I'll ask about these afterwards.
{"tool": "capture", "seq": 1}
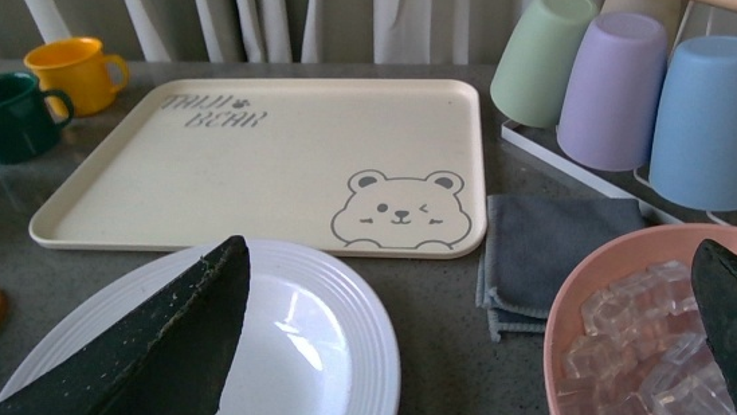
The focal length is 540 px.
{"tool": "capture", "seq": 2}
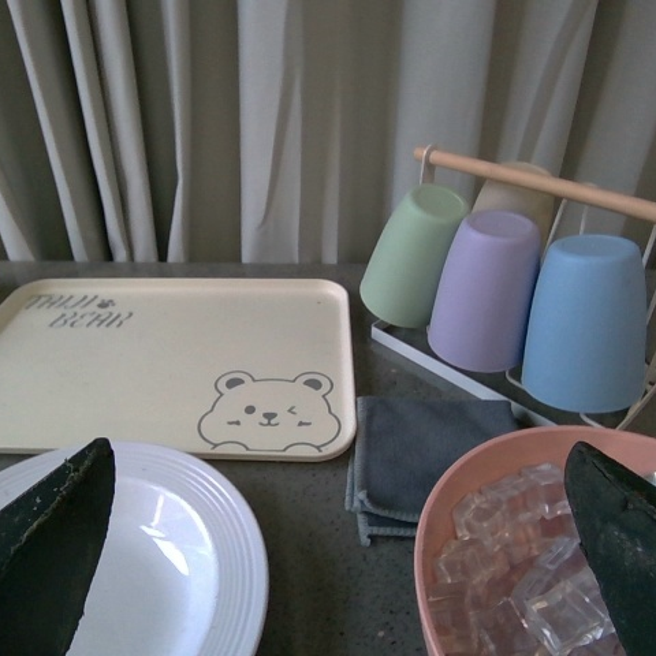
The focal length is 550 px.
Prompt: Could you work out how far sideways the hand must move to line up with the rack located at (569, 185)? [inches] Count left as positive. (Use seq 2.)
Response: -7.8

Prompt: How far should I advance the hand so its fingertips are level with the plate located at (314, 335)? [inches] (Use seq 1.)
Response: 6.1

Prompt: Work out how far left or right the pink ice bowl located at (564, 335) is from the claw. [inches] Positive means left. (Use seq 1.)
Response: -2.4

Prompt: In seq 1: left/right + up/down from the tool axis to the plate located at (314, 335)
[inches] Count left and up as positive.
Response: (+3.2, -8.3)

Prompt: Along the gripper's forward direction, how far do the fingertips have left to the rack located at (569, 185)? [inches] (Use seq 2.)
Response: 13.3

